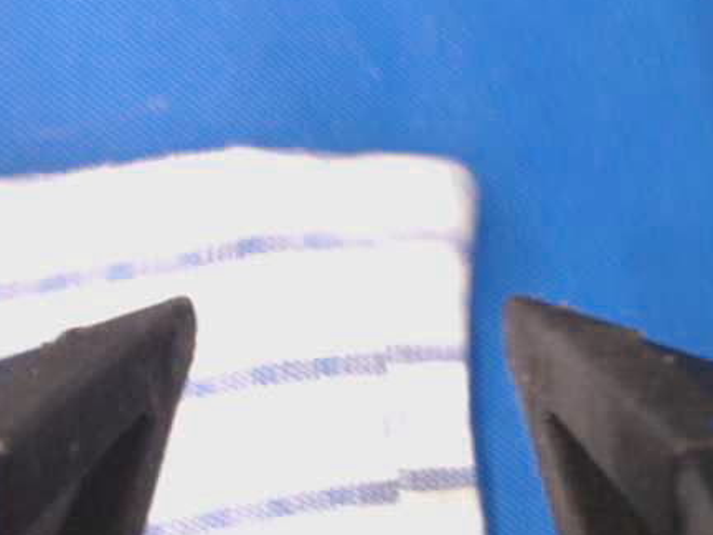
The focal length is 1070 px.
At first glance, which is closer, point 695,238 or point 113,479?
point 113,479

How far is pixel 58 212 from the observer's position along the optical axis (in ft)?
0.751

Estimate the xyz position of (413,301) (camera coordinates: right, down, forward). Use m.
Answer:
(0.013, 0.008, 0.239)

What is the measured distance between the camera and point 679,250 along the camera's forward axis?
26.0 centimetres

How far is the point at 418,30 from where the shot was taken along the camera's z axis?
257 mm

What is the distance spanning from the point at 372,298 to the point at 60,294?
67 mm

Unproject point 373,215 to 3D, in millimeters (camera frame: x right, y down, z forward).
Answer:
(4, -12, 240)

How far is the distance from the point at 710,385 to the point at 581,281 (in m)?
0.154

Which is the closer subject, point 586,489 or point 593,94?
point 586,489

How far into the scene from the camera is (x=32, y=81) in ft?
0.775

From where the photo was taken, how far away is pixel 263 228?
23.6 cm

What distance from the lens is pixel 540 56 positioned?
26.2 centimetres

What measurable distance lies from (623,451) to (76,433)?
5.2 centimetres

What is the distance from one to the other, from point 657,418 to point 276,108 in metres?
0.167

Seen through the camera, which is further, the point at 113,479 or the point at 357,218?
the point at 357,218

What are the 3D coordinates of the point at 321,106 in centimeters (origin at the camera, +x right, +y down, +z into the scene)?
(-0.8, -3.7, 24.8)

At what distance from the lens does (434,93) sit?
25.5cm

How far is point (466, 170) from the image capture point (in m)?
0.251

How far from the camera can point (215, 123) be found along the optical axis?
24.3cm

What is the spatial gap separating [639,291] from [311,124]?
0.287ft

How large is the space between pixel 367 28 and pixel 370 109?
0.020 m
